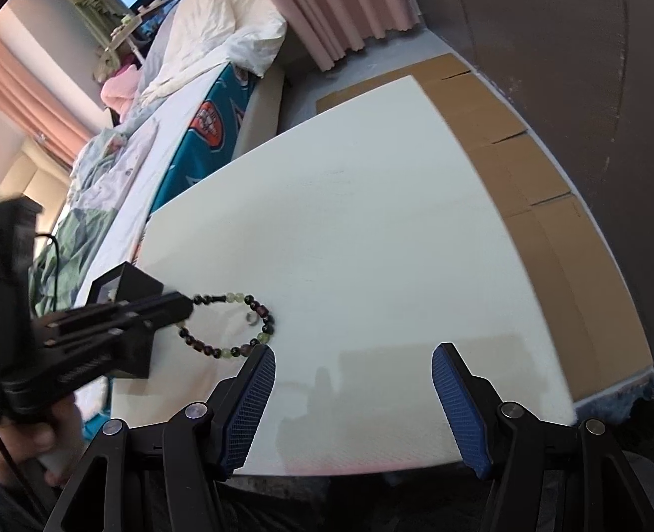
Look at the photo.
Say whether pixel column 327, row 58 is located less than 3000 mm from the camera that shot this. yes
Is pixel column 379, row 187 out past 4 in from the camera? yes
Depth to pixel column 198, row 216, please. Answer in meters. Looks like 0.362 m.
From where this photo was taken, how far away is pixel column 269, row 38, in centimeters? 99.3 cm or so.
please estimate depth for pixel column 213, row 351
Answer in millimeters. It's 231 mm away.
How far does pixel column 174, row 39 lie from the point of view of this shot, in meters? Approximately 1.171 m.
